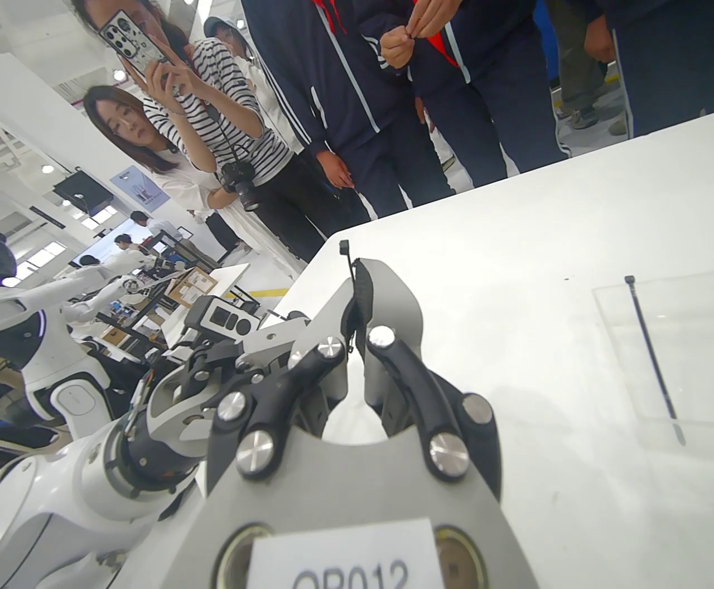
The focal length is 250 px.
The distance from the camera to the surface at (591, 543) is 14 centimetres.
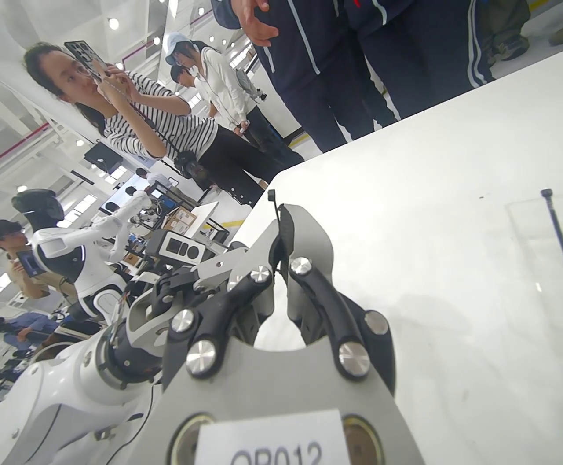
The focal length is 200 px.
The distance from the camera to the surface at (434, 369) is 15 centimetres.
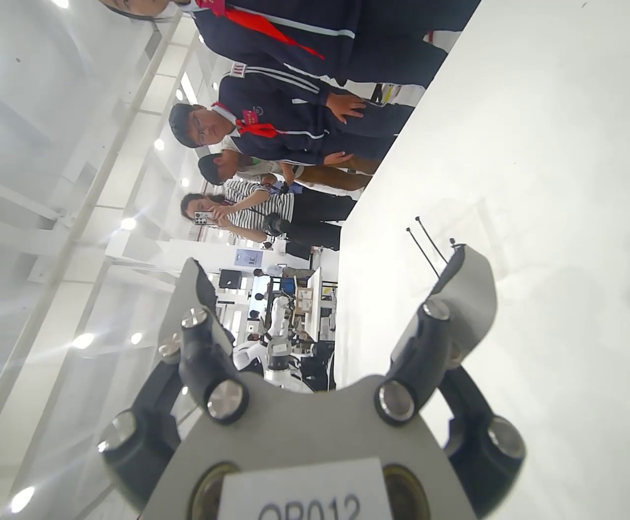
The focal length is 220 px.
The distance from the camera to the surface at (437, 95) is 35 centimetres.
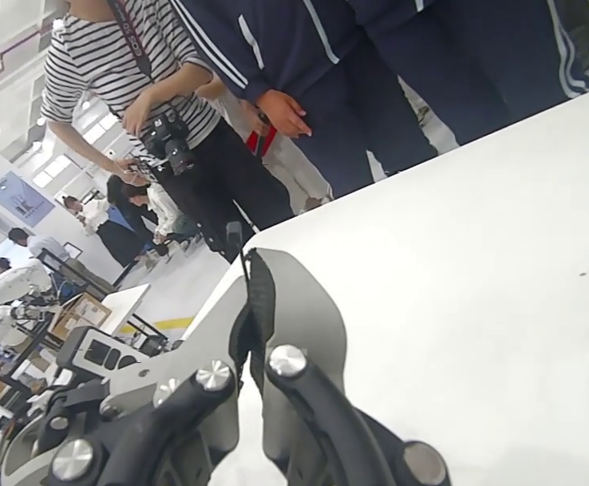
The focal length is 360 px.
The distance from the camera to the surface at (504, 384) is 22 centimetres.
